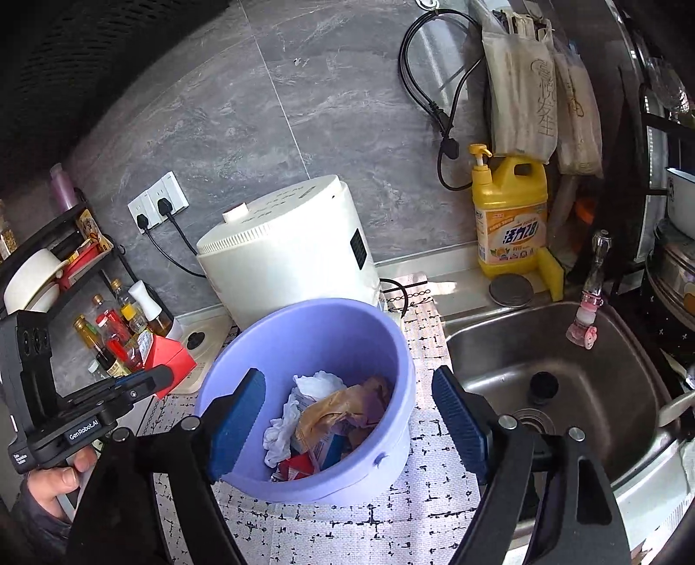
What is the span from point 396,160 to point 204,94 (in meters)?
0.377

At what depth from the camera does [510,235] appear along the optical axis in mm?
382

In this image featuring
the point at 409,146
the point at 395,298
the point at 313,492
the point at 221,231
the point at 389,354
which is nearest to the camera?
the point at 313,492

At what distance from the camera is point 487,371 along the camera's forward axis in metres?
0.432

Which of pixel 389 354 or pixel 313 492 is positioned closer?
pixel 313 492

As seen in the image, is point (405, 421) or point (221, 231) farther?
point (221, 231)

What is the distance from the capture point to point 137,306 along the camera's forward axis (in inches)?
20.99

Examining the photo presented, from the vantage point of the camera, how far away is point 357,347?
27.3cm

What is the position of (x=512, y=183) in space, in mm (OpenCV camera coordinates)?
(261, -181, 337)

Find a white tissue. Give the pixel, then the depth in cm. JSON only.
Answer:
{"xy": [316, 385], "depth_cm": 27.5}

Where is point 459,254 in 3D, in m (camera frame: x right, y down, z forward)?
(0.219, -0.086, 0.488)

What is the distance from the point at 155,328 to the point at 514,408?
84.6 cm

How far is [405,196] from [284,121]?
0.251 m

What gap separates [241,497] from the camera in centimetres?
26.4

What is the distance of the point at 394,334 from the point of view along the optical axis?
0.203m

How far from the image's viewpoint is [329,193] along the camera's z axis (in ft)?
0.937

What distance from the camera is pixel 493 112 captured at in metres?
0.302

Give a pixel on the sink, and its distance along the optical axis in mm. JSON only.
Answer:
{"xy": [565, 374], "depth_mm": 367}

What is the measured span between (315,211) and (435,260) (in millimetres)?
318
